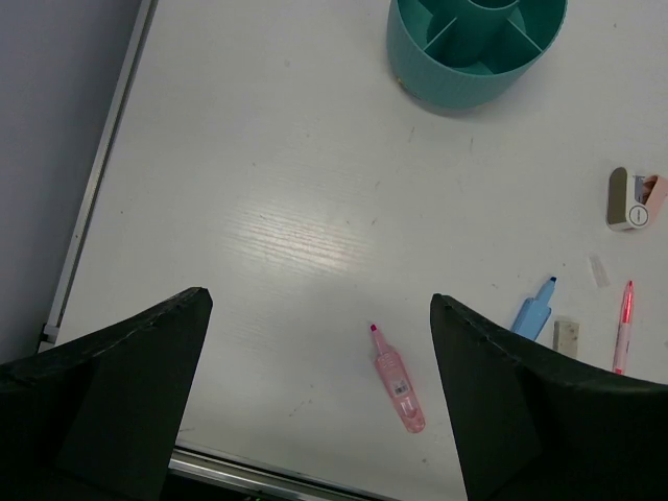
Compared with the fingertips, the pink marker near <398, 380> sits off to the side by 2.8 in right.
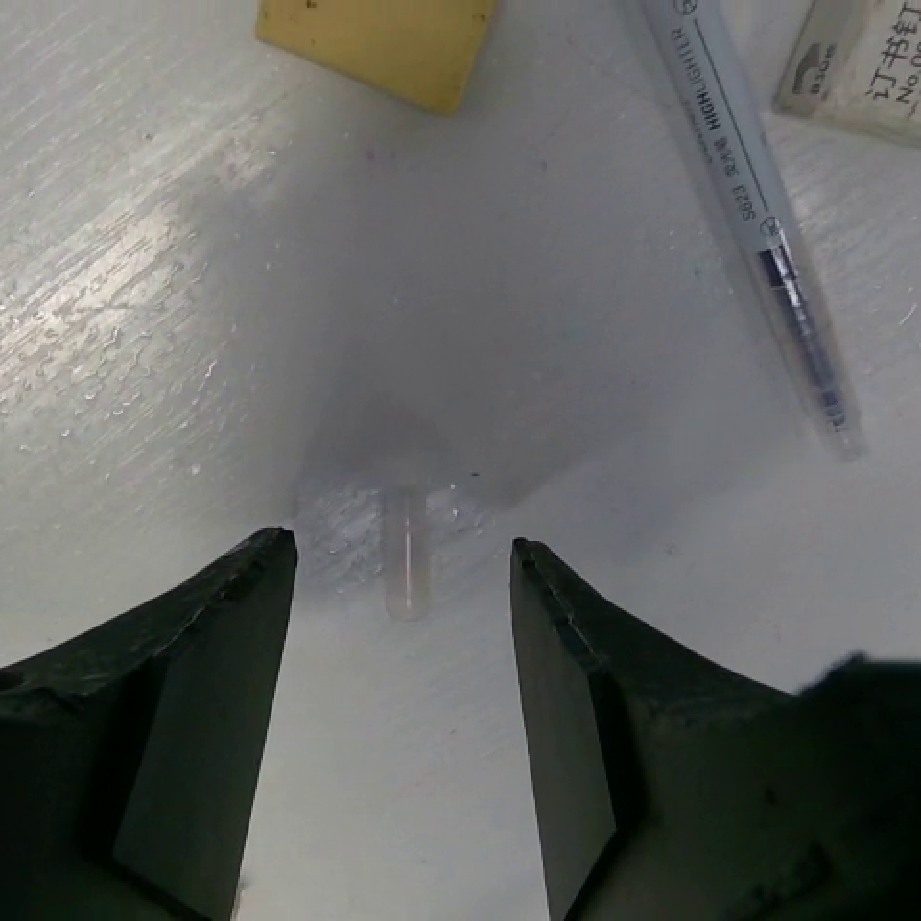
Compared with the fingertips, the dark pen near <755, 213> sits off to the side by 2.5 in right.
